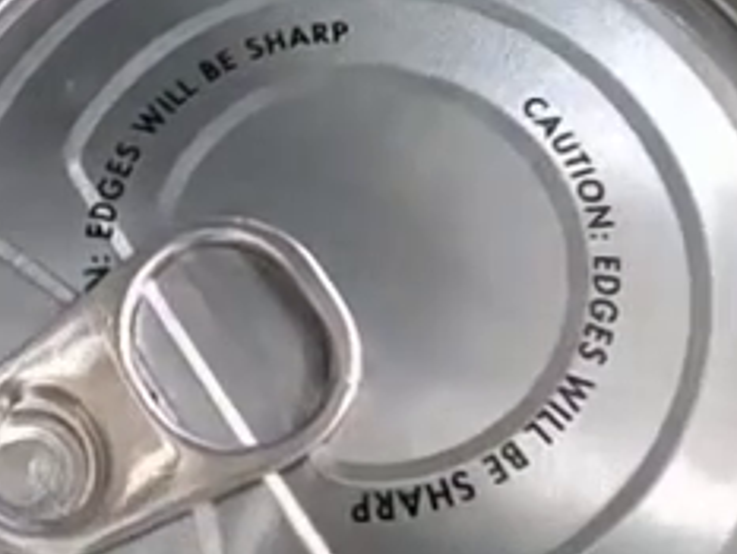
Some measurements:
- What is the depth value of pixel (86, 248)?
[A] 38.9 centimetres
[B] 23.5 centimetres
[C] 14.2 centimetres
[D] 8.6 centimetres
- [D]
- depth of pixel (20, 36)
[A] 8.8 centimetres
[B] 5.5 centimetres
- [A]
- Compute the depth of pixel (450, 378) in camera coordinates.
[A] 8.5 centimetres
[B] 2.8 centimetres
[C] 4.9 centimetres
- [A]
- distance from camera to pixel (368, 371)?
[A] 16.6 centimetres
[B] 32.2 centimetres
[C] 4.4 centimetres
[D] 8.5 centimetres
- [D]
